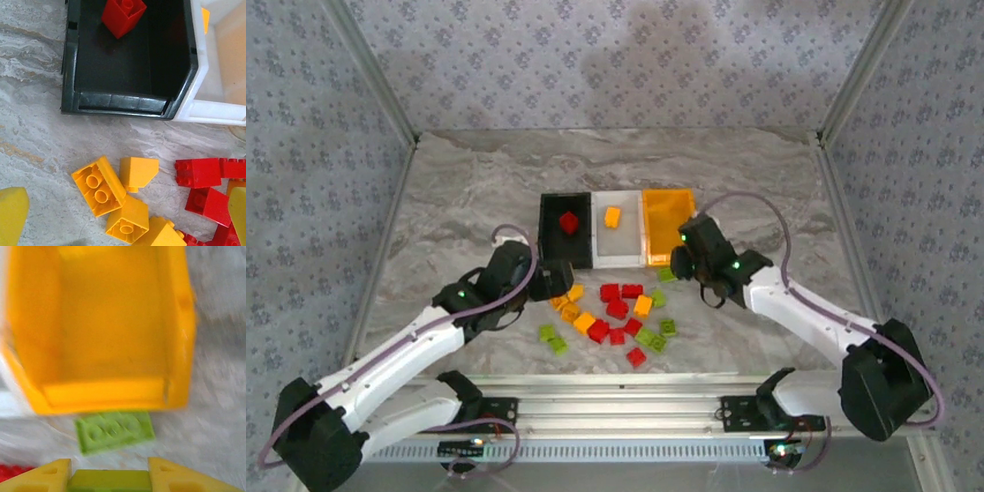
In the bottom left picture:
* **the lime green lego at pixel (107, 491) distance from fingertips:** 2 centimeters.
